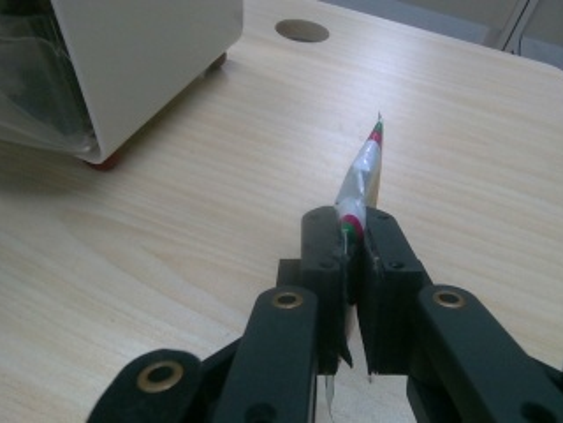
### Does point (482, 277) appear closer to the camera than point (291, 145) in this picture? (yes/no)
Yes

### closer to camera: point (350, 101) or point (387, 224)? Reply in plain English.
Comparing how far point (350, 101) and point (387, 224) are from the camera, the nearer is point (387, 224).

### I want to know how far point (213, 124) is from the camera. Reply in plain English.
The depth of point (213, 124) is 23.6cm.

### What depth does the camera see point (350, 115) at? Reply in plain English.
Looking through the camera, point (350, 115) is about 25.7cm away.

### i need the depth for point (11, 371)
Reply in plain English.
Point (11, 371) appears at a camera distance of 13.6cm.

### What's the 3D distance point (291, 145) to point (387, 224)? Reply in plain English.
The 3D distance between point (291, 145) and point (387, 224) comes to 14.5cm.

